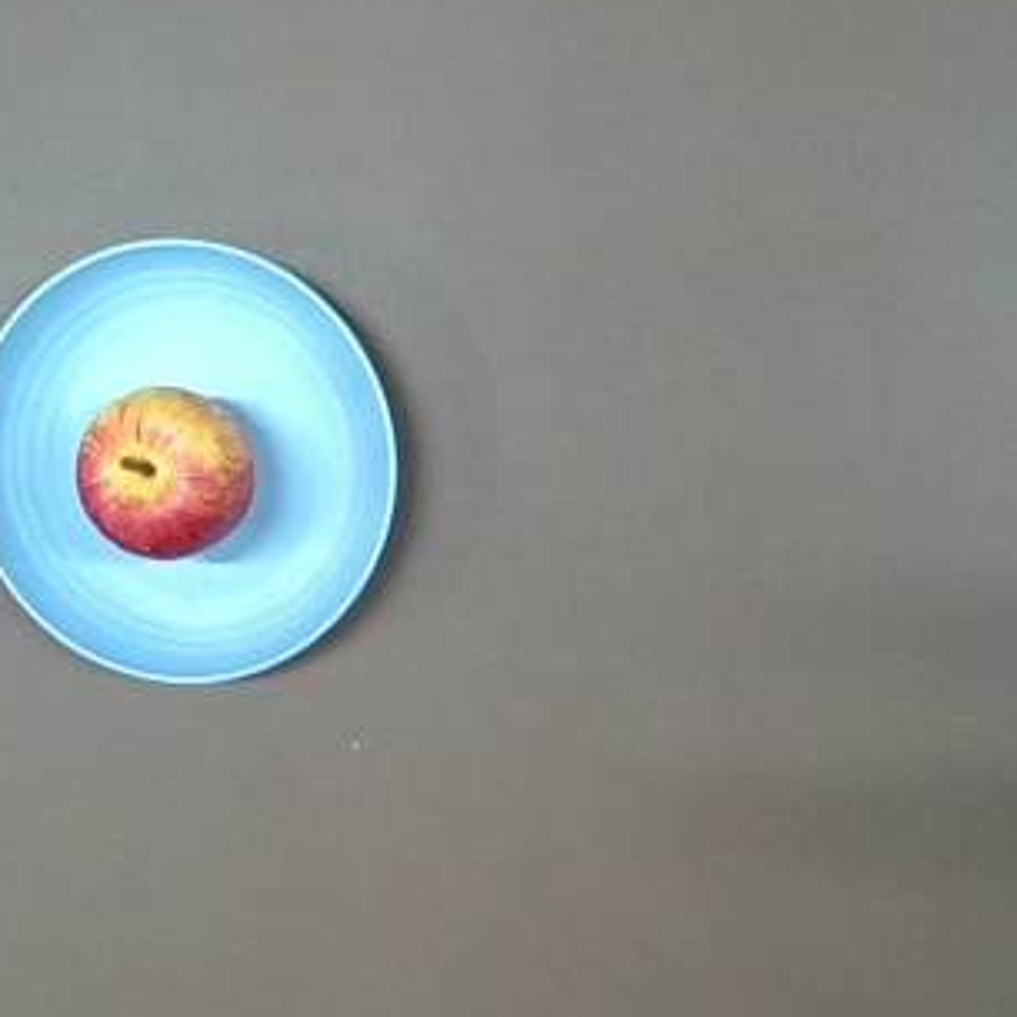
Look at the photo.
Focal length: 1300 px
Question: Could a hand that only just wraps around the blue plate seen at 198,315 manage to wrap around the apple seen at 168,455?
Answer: yes

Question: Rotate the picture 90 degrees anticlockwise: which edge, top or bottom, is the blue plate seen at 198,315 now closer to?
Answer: bottom

